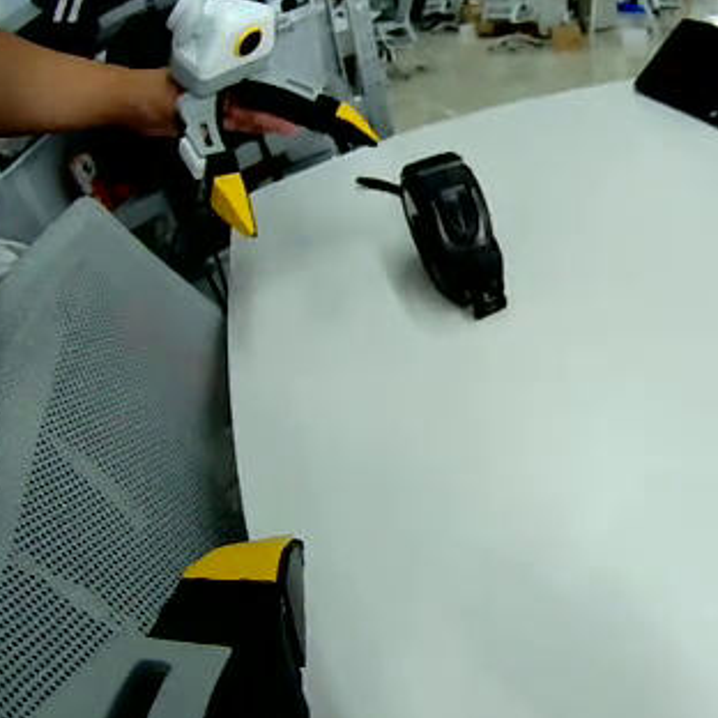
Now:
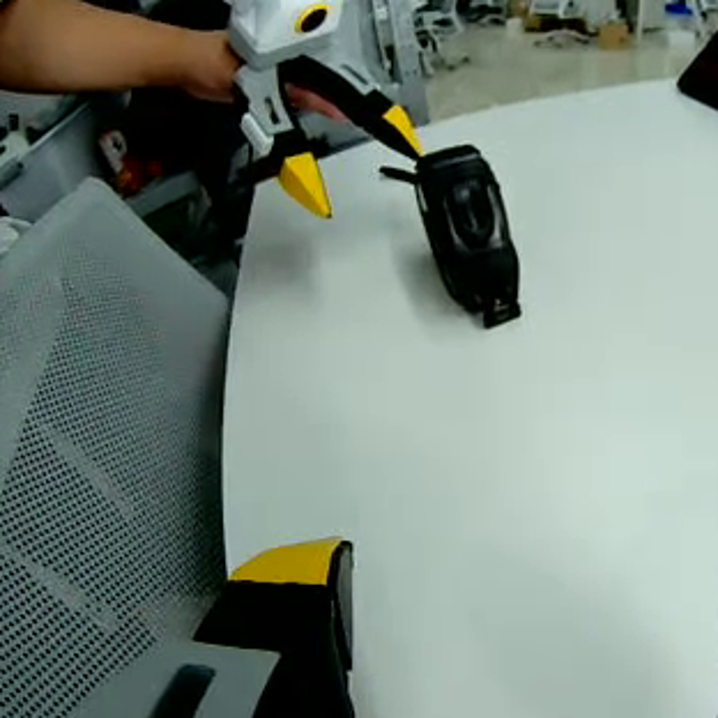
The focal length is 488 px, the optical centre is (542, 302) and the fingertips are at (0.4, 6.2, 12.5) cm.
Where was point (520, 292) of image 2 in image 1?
[505, 285]
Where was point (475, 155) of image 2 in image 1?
[458, 161]
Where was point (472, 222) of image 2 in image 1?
[461, 222]
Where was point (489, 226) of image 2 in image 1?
[475, 226]
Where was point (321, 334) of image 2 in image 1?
[314, 337]
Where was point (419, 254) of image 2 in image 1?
[405, 255]
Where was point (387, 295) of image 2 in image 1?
[377, 295]
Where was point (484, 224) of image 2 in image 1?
[471, 224]
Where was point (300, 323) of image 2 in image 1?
[293, 327]
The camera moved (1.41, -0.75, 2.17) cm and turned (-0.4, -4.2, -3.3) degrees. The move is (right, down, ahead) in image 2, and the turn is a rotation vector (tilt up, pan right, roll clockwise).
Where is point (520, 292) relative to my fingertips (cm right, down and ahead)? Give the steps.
Same point in image 1: (505, 285)
Lens distortion: small
Without the rotation = (505, 285) rotated by (0.4, 4.2, 3.3) degrees = (542, 281)
Parallax in x = 542 - 520 = 22 px
Pixels from centre = 542 - 542 = 0 px
Depth = (focal length * move right - pixels from centre * move ahead) / parallax = (488 * 1.41 - 0 * 2.17) / 22 = (688.08 - 0) / 22 = 688.08 / 22 = 31.3 cm
Right of the camera = (x - centre x) * depth / focal length = (520 - 542) * 31.3 / 488 = -1.4 cm
Down from the camera = (y - centre y) * depth / focal length = (292 - 302) * 31.3 / 488 = -0.6 cm
Offset = (right, down, depth) - fingertips = (-1.4, -0.6, 31.3) - (0.4, 6.2, 12.5) = (-1.8, -6.8, 18.8) cm
Between the fingers? no
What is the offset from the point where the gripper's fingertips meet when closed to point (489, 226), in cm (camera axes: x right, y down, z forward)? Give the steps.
Same point in image 1: (475, 226)
Lens distortion: small
Without the rotation = (475, 226) rotated by (0.4, 4.2, 3.3) degrees = (516, 220)
Parallax in x = 516 - 489 = 27 px
Pixels from centre = 516 - 542 = -26 px
Depth = (focal length * move right - pixels from centre * move ahead) / parallax = (488 * 1.41 - (-26) * 2.17) / 27 = (688.08 - (-56.42)) / 27 = 744.5 / 27 = 27.6 cm
Right of the camera = (x - centre x) * depth / focal length = (489 - 542) * 27.6 / 488 = -3.0 cm
Down from the camera = (y - centre y) * depth / focal length = (226 - 302) * 27.6 / 488 = -4.3 cm
Offset = (right, down, depth) - fingertips = (-3.0, -4.3, 27.6) - (0.4, 6.2, 12.5) = (-3.4, -10.5, 15.1) cm
Between the fingers? no
